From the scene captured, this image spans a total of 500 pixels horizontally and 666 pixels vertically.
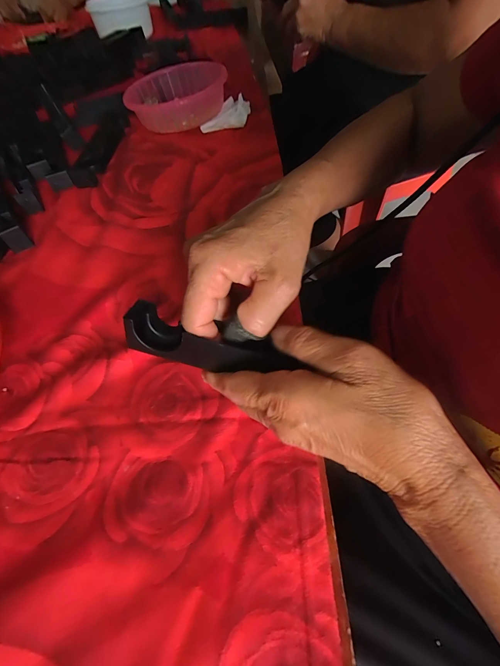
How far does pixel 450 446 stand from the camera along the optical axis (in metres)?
0.14

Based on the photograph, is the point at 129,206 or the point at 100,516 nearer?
the point at 100,516

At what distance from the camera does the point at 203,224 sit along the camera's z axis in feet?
1.22

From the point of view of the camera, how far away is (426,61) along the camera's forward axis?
442mm

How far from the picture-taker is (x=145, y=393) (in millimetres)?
257

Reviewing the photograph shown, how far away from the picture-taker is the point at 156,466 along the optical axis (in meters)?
0.22

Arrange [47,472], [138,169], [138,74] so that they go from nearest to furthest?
1. [47,472]
2. [138,169]
3. [138,74]

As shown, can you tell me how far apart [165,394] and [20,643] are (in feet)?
0.52

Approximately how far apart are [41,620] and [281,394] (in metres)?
0.19

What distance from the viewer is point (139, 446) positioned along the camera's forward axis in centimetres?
23.1

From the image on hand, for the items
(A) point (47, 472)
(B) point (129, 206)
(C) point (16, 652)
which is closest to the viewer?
(C) point (16, 652)

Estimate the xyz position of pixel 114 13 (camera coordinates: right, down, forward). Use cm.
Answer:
(-31.6, -74.5, 71.8)

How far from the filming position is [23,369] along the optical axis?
0.27 metres

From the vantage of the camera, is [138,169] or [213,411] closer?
[213,411]

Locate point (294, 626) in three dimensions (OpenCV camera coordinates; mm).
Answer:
(25, 162, 170)

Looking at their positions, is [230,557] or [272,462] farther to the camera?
[272,462]

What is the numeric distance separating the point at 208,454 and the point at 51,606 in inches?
4.72

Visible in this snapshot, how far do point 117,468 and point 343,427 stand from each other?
6.56 inches

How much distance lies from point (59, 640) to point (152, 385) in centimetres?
15.7

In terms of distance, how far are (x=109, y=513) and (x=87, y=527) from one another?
1.5cm

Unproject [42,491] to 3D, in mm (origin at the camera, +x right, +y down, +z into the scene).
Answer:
(-147, 113, 219)

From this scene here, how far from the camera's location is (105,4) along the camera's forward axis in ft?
2.38

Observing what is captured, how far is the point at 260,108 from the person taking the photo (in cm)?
53.3
